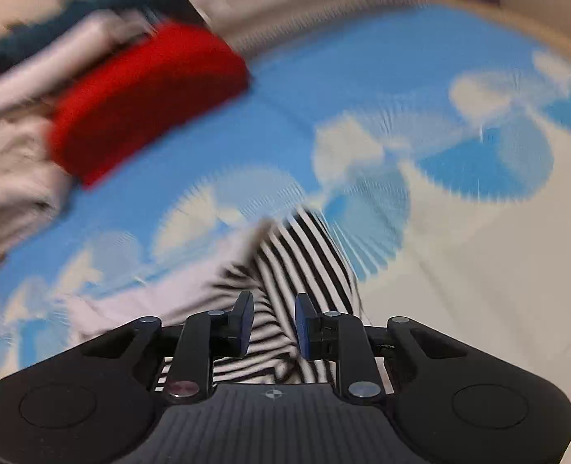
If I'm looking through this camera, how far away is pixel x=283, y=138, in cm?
about 56.7 cm
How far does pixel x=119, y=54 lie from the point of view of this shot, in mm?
about 639 mm
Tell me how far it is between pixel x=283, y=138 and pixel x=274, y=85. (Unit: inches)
about 10.2 in
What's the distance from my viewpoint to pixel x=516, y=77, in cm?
about 45.7 cm
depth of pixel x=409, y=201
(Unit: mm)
about 381 mm
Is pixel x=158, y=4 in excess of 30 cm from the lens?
yep
